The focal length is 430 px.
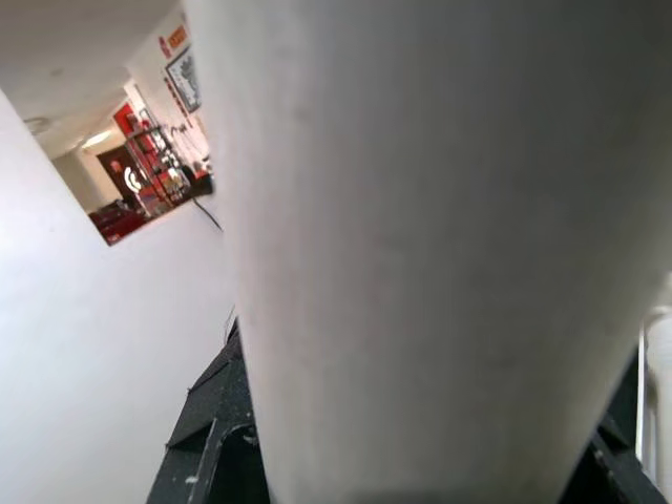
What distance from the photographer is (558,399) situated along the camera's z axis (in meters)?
0.058

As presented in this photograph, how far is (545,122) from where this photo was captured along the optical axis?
4.2 centimetres

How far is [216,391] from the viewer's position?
0.070 m

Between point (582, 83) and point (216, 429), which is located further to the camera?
point (216, 429)

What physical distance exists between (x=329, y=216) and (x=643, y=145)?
3.4 centimetres

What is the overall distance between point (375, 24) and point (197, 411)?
0.060 meters

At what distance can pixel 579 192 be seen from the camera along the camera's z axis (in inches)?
1.77

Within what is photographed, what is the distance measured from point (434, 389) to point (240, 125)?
0.131ft

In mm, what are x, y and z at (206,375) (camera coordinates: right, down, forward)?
(-24, 23, 77)

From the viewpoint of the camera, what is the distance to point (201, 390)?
7.3cm

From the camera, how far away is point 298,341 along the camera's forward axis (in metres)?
0.056

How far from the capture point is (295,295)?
5.3 cm

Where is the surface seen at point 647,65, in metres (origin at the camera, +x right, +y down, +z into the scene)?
(0.030, -0.018, 0.041)

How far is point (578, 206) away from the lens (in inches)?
1.78

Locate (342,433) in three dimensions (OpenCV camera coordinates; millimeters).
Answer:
(1, 25, 59)

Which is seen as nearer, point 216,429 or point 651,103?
point 651,103

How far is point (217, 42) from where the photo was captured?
46 millimetres

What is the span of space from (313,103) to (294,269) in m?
0.019

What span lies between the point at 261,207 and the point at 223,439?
0.036 metres
